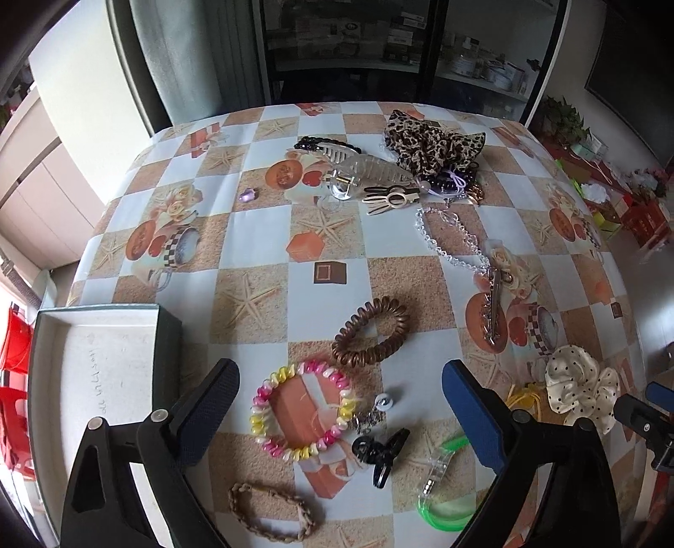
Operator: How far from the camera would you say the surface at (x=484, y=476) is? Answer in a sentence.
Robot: That's 13.3 cm.
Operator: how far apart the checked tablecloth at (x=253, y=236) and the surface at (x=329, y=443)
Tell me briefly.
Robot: Somewhere around 18.0 cm.
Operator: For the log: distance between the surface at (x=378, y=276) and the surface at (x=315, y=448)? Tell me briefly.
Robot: roughly 13.6 cm
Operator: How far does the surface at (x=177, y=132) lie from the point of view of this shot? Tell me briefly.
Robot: Close to 32.5 cm.
